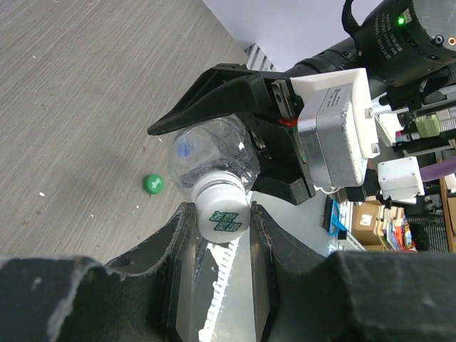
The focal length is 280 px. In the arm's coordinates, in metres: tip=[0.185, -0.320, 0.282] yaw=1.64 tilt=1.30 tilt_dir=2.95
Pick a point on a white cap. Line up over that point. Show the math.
White cap: pixel (219, 197)
Going straight down, the gripper lands at: (222, 206)
Error right in the picture ≈ -0.010 m
Error up in the picture ≈ 0.002 m
Picture right, in the arm's axes = (cos(yaw), sin(yaw)) = (cos(1.64), sin(1.64)) = (-0.069, 0.998)
Picture up, in the arm's axes = (-sin(yaw), cos(yaw)) = (-0.998, -0.069)
Move = error right × picture right + error up × picture up = -0.010 × (-0.069, 0.998) + 0.002 × (-0.998, -0.069) = (-0.001, -0.010) m
Target = tip + move = (0.185, -0.320) + (-0.001, -0.010) = (0.184, -0.330) m
Length of the move = √((-0.001)² + (-0.010)²) = 0.010 m
Already lined up (within 0.02 m)? 0.010 < 0.02, so yes
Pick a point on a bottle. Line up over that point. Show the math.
Bottle: pixel (212, 163)
Going straight down, the gripper lands at: (222, 206)
Error right in the picture ≈ 0.012 m (as if seen from straight overhead; perspective puts the point's pixel left of the landing spot)
Error up in the picture ≈ 0.034 m
Picture right, in the arm's axes = (cos(yaw), sin(yaw)) = (cos(1.64), sin(1.64)) = (-0.069, 0.998)
Picture up, in the arm's axes = (-sin(yaw), cos(yaw)) = (-0.998, -0.069)
Move = error right × picture right + error up × picture up = 0.012 × (-0.069, 0.998) + 0.034 × (-0.998, -0.069) = (-0.035, 0.010) m
Target = tip + move = (0.185, -0.320) + (-0.035, 0.010) = (0.150, -0.310) m
Length of the move = √((-0.035)² + 0.010²) = 0.036 m
Already lined up (within 0.02 m)? 0.036 ≥ 0.02, so no
